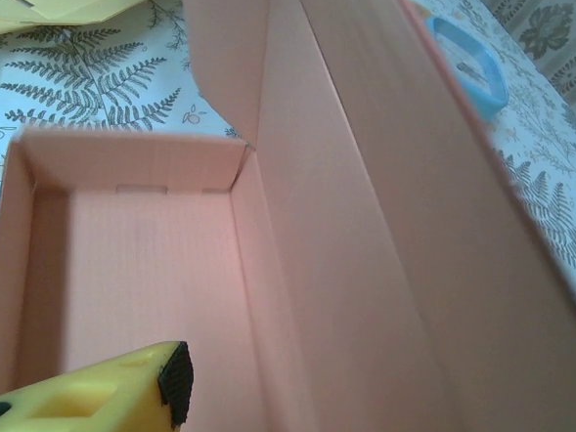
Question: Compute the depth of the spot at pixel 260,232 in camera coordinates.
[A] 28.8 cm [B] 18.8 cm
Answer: B

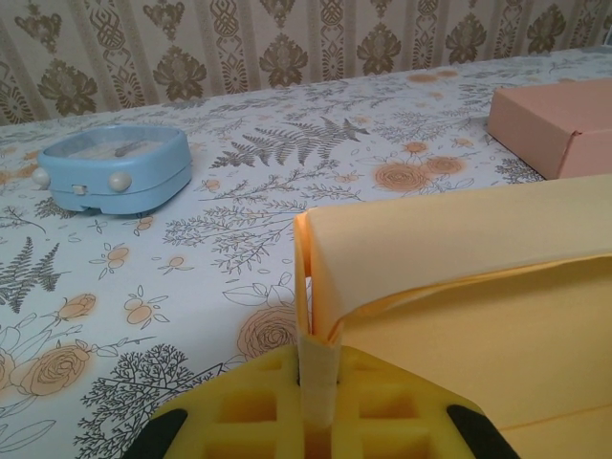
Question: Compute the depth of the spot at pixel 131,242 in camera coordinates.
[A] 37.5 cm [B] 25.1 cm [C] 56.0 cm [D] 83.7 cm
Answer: B

